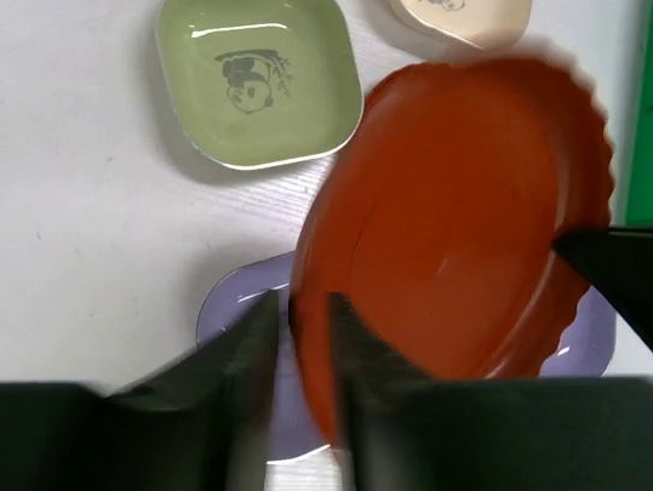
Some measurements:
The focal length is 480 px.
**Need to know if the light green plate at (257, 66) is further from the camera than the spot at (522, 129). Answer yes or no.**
Yes.

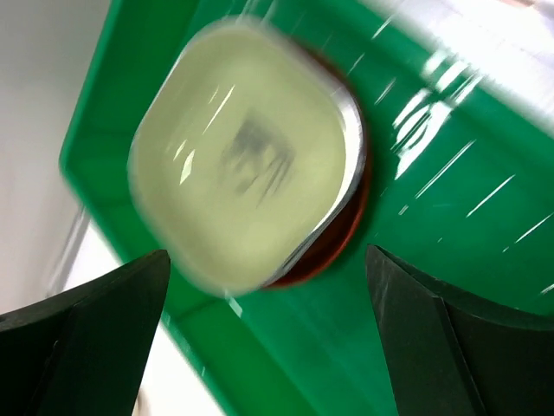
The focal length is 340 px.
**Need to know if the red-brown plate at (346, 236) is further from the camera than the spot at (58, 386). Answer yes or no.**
Yes.

